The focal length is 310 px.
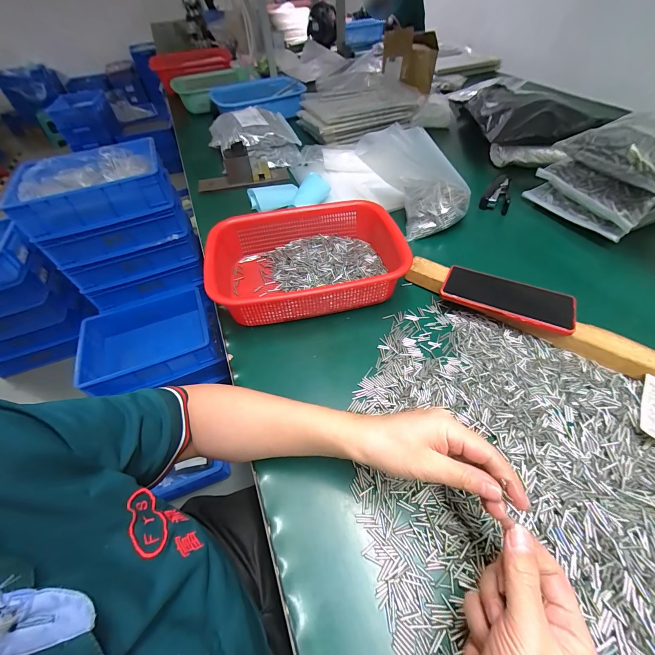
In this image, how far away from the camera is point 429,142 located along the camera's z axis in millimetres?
466

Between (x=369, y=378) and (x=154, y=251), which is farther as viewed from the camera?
(x=154, y=251)

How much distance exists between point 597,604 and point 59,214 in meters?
1.256

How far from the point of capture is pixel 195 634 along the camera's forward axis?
0.192 m

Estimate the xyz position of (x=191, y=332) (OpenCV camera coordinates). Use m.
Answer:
(-0.549, 0.019, 1.235)

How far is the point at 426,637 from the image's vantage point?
242 mm

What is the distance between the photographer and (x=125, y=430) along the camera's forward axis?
253 millimetres

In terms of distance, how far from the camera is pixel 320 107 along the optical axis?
852 millimetres

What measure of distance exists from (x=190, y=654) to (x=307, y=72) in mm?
1806

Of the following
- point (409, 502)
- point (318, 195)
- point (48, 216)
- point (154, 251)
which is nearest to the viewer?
point (409, 502)

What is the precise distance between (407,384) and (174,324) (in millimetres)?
1094

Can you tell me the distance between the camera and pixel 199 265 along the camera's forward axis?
1.137 m

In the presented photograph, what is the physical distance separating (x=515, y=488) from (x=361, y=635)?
17.3cm

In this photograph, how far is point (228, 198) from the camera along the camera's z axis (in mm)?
713

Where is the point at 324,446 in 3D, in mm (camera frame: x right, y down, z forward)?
(-2, 106, 272)

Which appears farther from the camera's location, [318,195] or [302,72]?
[302,72]

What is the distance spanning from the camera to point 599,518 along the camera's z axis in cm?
27.5

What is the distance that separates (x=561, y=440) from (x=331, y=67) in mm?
1523

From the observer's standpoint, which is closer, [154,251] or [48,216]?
[48,216]

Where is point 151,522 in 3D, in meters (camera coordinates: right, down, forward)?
(-0.131, 0.145, 0.227)

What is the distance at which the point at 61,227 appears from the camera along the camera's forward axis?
2.863ft

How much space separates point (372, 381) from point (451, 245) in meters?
0.359

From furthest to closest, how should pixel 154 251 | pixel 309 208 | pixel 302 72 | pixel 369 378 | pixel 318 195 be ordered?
1. pixel 302 72
2. pixel 154 251
3. pixel 318 195
4. pixel 309 208
5. pixel 369 378
